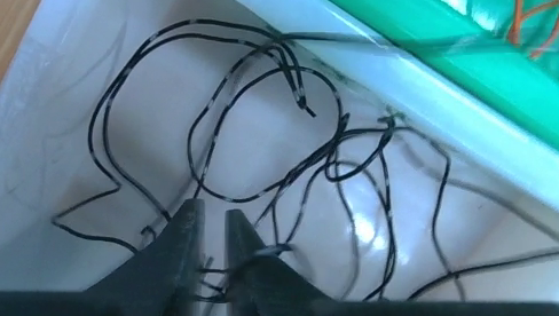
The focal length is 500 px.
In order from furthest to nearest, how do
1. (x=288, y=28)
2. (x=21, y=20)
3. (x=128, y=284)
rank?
1. (x=21, y=20)
2. (x=288, y=28)
3. (x=128, y=284)

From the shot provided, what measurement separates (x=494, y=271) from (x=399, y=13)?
0.399ft

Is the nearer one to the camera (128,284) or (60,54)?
(128,284)

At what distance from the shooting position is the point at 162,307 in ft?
0.233

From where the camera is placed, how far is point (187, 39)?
173mm

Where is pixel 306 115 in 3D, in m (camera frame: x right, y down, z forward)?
(0.009, -0.015, 0.181)

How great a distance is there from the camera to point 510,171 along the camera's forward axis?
0.360ft

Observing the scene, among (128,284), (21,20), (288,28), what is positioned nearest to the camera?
(128,284)

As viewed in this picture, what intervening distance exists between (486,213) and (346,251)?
53 mm

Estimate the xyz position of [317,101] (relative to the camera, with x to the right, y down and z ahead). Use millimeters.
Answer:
(13, -20, 180)

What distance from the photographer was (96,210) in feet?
0.606

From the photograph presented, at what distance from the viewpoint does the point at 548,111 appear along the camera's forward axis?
0.106 m

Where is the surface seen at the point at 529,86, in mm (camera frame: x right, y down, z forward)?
(49, -14, 105)

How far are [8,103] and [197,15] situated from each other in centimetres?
7.7

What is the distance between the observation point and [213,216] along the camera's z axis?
18.9 centimetres

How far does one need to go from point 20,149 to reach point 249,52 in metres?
0.090

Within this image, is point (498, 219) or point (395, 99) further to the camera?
point (498, 219)

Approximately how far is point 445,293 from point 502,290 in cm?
2.5

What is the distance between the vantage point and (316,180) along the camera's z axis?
0.612 ft

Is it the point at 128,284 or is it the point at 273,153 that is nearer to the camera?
the point at 128,284

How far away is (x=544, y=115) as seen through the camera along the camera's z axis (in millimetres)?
107

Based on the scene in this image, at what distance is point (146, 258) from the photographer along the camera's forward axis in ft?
0.316

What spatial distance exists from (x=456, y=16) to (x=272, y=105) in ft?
0.287
